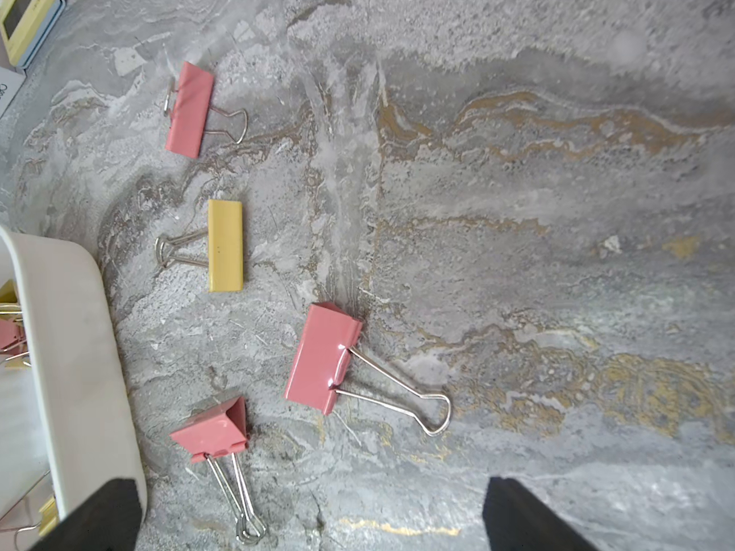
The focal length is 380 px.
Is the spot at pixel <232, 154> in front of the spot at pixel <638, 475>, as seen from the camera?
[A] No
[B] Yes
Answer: A
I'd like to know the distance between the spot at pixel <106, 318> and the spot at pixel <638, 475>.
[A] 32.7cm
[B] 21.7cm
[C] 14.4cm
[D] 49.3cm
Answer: A
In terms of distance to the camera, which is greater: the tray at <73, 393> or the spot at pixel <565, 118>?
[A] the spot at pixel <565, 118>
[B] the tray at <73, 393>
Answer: B
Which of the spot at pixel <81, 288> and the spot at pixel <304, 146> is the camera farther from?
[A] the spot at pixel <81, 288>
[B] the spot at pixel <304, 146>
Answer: A
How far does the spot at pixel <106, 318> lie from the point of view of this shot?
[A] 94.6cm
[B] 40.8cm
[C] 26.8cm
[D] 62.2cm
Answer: C
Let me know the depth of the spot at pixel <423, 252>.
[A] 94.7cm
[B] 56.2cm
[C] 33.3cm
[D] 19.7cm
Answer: D
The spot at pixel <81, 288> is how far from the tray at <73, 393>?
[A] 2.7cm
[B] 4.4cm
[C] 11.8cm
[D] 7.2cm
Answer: D
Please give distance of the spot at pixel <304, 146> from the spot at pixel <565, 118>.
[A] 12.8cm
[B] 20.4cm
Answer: A
